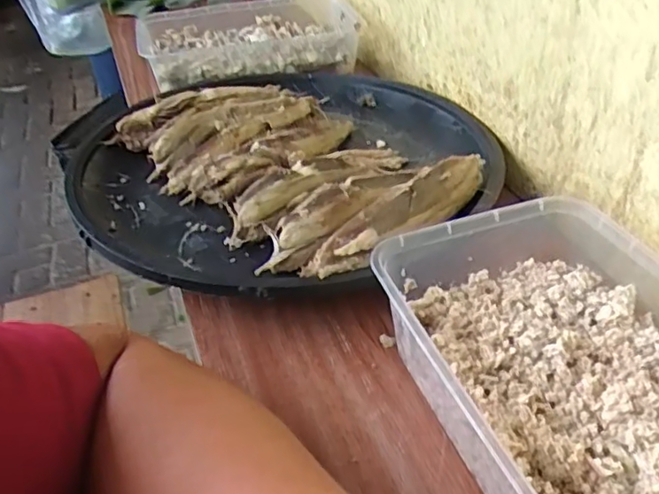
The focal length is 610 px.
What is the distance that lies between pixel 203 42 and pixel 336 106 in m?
0.199

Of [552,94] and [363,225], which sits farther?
[552,94]

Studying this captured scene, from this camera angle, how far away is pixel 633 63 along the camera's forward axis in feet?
1.302

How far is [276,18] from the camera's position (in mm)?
760

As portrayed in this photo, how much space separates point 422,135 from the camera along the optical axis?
0.618 meters

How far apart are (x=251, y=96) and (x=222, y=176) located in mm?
150

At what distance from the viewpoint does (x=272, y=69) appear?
69.0 centimetres

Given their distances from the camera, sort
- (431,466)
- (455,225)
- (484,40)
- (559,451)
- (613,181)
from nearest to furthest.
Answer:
(559,451) → (431,466) → (455,225) → (613,181) → (484,40)

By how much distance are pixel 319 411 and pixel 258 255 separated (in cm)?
13.6

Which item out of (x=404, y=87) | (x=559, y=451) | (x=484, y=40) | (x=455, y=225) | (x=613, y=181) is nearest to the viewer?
(x=559, y=451)

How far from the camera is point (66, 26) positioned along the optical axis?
1273mm

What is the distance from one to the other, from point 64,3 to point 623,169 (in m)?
1.022

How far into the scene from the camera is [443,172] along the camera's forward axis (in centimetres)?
48.0

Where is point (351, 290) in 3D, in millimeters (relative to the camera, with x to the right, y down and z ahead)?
(15, 30, 416)

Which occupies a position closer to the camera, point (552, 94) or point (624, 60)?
point (624, 60)

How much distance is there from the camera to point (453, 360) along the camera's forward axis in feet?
1.135

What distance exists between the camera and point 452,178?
1.548 feet

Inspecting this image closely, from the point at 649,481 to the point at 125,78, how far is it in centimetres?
70.8

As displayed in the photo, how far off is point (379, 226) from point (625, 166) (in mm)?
178

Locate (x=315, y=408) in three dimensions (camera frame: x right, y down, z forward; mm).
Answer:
(-9, 100, 380)

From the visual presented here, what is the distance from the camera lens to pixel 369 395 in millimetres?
386

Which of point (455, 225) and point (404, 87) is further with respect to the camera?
point (404, 87)

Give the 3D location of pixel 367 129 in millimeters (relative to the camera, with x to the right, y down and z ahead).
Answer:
(39, -121, 630)
